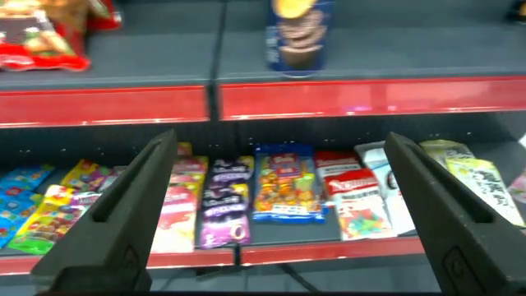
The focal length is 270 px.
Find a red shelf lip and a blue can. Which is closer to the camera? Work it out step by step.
Red shelf lip: at (449, 94), depth ≈ 31.0 cm
Blue can: at (298, 23), depth ≈ 26.1 cm
Depths: 26.1 < 31.0
Closer to the camera: blue can
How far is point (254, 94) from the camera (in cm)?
30.2
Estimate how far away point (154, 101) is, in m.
0.303
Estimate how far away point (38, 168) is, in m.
0.722
